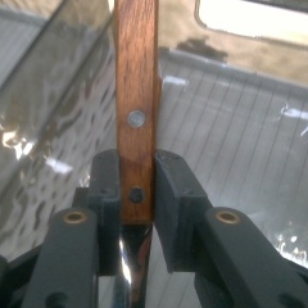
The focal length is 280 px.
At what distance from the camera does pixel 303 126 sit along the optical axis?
0.212 m

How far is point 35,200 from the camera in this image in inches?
7.40

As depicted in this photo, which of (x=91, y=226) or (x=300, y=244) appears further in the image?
(x=300, y=244)

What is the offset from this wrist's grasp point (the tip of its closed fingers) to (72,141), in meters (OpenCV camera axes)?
(-0.054, -0.016, 0.094)

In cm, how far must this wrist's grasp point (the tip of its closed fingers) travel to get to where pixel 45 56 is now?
9.6

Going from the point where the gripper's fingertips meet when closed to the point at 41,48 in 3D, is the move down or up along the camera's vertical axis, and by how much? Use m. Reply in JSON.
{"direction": "up", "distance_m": 0.067}

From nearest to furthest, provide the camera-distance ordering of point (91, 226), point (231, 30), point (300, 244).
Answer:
point (91, 226), point (300, 244), point (231, 30)

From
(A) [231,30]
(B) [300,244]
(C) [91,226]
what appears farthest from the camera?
(A) [231,30]

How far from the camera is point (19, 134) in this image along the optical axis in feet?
0.522

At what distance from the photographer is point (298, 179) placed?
19.7 centimetres

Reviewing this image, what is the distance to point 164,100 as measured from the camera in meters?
0.221

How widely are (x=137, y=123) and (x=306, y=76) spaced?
0.588 feet

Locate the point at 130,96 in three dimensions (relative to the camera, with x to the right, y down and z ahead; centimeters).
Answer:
(-0.7, -1.6, 8.0)

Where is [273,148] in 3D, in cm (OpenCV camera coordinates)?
(8.1, -0.4, 20.5)

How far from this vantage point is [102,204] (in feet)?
0.226

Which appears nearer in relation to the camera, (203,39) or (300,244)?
(300,244)

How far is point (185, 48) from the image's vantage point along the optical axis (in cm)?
23.3

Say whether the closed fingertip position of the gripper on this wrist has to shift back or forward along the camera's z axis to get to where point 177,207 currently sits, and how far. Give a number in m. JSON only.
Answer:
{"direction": "back", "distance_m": 0.040}

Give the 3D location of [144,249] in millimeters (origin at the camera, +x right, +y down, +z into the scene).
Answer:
(-3, 30, 87)

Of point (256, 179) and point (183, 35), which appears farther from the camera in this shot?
point (183, 35)

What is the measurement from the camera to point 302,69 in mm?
212

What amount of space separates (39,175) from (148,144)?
140mm

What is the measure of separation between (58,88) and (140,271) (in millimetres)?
139

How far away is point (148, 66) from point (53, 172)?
142 millimetres

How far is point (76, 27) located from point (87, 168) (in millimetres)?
96

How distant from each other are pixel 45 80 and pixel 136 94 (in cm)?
10.9

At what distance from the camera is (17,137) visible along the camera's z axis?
0.518 feet
